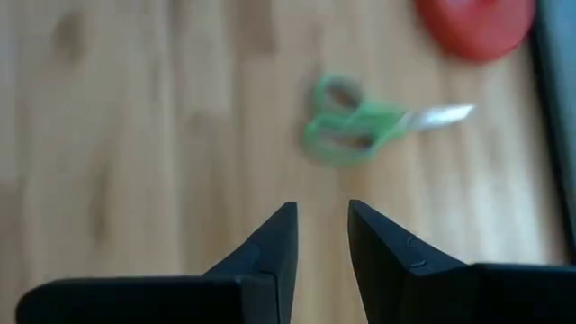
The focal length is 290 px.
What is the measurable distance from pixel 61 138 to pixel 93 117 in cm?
2.4

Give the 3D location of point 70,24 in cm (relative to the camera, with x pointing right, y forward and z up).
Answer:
(-16.0, 20.5, 9.9)

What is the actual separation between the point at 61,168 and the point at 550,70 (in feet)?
1.659

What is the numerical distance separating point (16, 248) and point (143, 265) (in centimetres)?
7.5

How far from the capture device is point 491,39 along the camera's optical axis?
0.299 meters

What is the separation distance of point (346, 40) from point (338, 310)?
9.63 inches

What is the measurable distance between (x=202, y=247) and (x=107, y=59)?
0.155 meters

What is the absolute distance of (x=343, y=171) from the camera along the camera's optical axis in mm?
262

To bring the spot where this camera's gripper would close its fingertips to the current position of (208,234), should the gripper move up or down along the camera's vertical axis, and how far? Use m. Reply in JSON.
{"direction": "down", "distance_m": 0.035}

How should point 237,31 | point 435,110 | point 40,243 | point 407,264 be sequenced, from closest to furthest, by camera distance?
point 407,264, point 40,243, point 237,31, point 435,110

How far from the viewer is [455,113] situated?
0.306m

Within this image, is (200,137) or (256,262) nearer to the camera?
(256,262)

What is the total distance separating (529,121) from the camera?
34.9 cm

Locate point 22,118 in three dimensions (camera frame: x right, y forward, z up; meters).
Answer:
(-0.180, 0.191, 0.030)

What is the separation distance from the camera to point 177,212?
0.705ft

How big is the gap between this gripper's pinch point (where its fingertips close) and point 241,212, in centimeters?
13.3

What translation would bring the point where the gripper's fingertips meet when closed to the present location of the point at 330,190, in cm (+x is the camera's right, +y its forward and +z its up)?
(2.1, 14.7, -0.5)

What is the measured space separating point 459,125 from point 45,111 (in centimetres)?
36.5

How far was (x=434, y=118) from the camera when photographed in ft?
0.957

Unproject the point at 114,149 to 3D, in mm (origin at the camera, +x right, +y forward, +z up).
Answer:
(-128, 206, 9)

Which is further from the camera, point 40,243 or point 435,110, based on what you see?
point 435,110

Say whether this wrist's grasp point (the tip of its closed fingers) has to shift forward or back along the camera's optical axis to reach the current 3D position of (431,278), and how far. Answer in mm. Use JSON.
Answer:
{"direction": "back", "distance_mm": 58}

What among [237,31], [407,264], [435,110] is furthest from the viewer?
[435,110]

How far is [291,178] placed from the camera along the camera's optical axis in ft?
0.805

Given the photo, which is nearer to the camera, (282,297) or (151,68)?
(282,297)

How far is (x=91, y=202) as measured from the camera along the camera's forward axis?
0.651 ft

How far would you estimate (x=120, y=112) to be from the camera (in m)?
0.210
